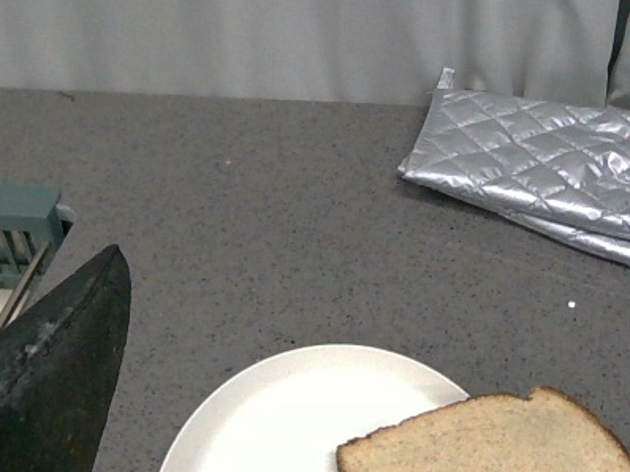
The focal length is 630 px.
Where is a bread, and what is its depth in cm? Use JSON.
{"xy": [491, 453], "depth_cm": 32.0}
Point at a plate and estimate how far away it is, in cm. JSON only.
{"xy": [255, 449], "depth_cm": 34.5}
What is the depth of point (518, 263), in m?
0.473
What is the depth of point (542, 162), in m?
0.519
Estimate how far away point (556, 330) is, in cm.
42.1
